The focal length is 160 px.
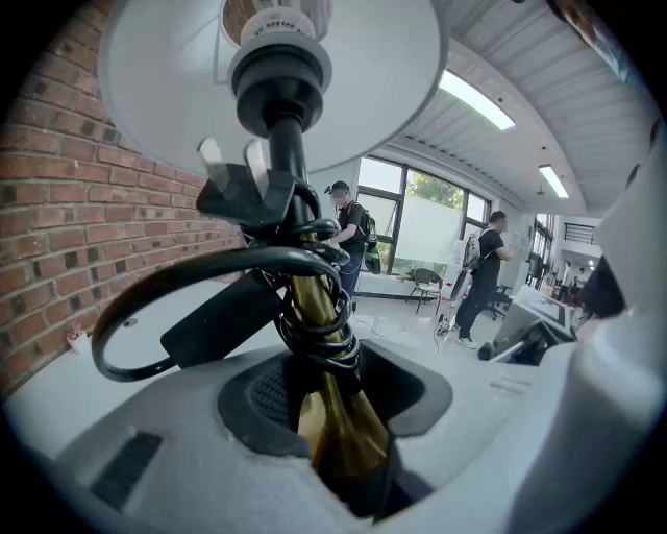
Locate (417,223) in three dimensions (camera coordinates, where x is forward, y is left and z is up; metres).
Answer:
(2.825, -1.632, 0.812)

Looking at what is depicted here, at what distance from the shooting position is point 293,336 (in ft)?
0.282

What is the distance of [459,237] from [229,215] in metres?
4.026

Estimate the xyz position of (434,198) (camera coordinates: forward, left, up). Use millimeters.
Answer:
(2742, -2024, 1346)

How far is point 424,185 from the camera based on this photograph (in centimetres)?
268.4

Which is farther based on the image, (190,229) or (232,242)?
(232,242)

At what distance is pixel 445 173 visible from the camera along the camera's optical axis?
2408 mm

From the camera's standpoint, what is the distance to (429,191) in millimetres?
2711

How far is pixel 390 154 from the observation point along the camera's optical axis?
2378 millimetres

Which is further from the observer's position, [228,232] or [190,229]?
[228,232]

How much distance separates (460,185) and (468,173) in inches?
12.99

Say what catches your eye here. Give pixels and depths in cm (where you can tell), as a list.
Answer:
- brass stem (339, 417)
- plug (245, 188): 6.2 cm
- shade (167, 78)
- black cord (319, 331)

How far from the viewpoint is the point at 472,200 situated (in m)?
2.720

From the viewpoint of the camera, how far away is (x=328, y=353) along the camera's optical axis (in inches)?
3.33

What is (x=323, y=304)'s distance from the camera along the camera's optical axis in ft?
0.287

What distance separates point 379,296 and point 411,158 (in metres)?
2.580

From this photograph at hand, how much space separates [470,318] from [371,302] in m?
1.525

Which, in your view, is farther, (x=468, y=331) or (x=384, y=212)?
(x=384, y=212)
